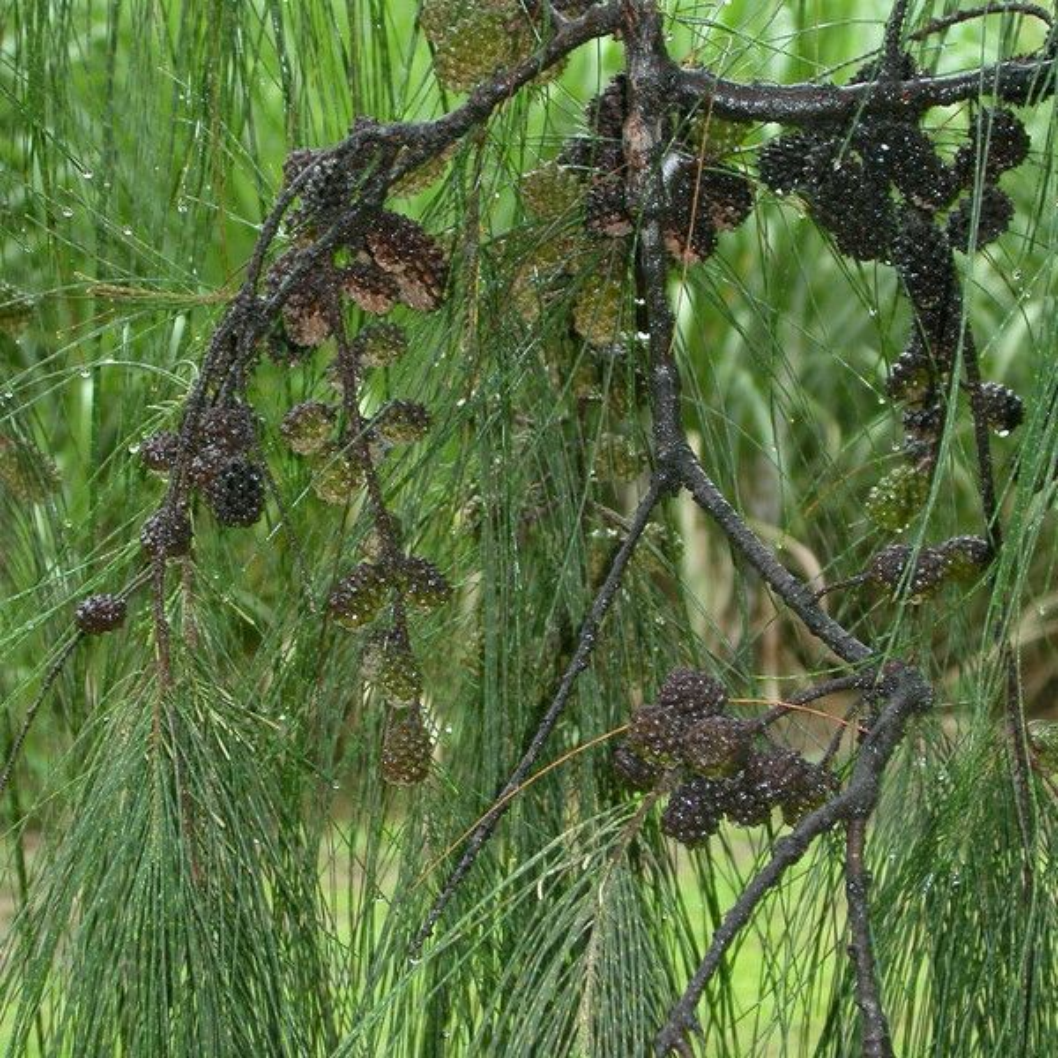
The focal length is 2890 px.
- Please estimate the real-world length of the cluster of cones located at [713, 762], taking its longest visible dimension. Answer in meters. Return JSON.
- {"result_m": 0.053}
- In the real world which is larger: the tree branch located at [552, 709] or the thin twig located at [803, 838]? Return JSON.
- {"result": "tree branch"}
- How far does the camera sit from the tree branch located at [552, 709], in meters? Return JSON.
- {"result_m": 0.799}
